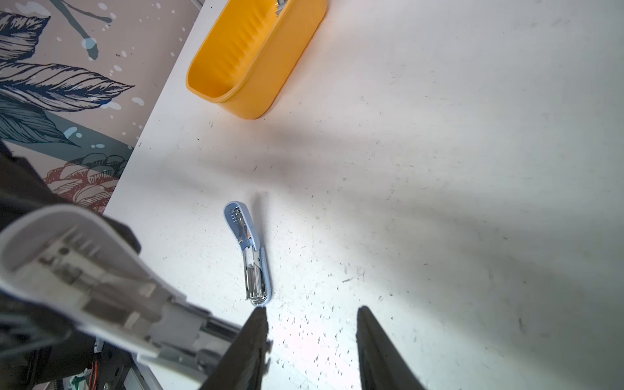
Seen from the wrist camera, if a straight sideways move brings the gripper against the light-blue stapler near (251, 260), which side of the light-blue stapler near (251, 260), left or right, gets touched?
Answer: right
If this photo were converted to a disparity image with closer points shown lighter, which would be lighter, the white stapler near (77, 263) or the light-blue stapler near (251, 260)?
Answer: the white stapler
Does the white stapler near (77, 263) lie within pixel columns 0 to width / 2?
Answer: yes
